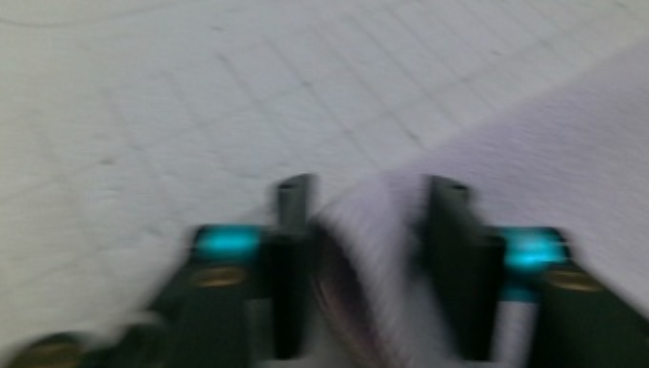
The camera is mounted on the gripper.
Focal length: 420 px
- Is the surface at x=182, y=18 nearer than 90 mm to the camera or not? Return a boolean.
= False
- Which lies at the greater depth: the surface at x=147, y=6 or the surface at x=41, y=239?
= surface at x=147, y=6
- Depth to the surface at x=123, y=227, please. In millimeters, please.
= 104
- If you measured from the camera, would the surface at x=123, y=138 or the surface at x=172, y=336 be closer?
= surface at x=172, y=336
- Tell me how far into the scene the surface at x=56, y=126 sits, measured from the camera. In millimeters, please.
= 116
- How far are the surface at x=123, y=227 and the surface at x=172, y=336 from each other, in millimeters?
= 60
- how far away is the surface at x=182, y=18 from the surface at x=147, y=6
In millimeters, please.
= 13
- how far between the surface at x=56, y=126 and the surface at x=123, y=138
In millimeters, please.
= 18
